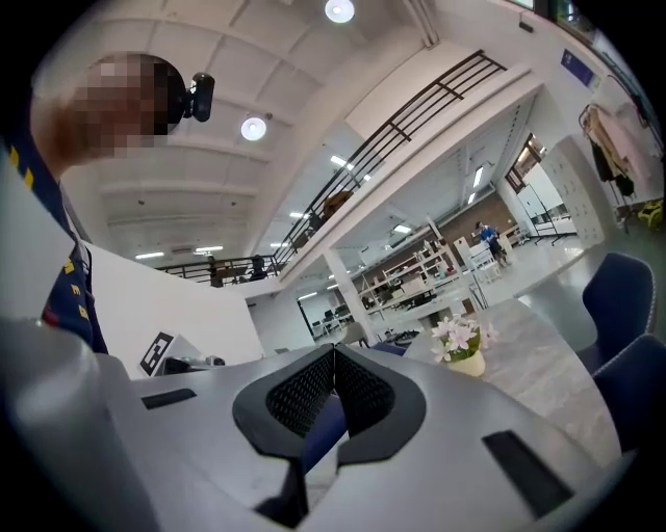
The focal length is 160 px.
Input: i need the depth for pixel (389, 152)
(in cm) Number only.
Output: 244.3
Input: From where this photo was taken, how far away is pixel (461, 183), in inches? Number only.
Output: 133.1
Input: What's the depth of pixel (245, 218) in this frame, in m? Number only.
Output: 6.414
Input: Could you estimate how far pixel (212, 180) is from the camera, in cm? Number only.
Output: 414.0
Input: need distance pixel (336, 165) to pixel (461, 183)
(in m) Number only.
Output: 4.171
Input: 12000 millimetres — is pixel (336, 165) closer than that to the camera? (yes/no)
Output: Yes
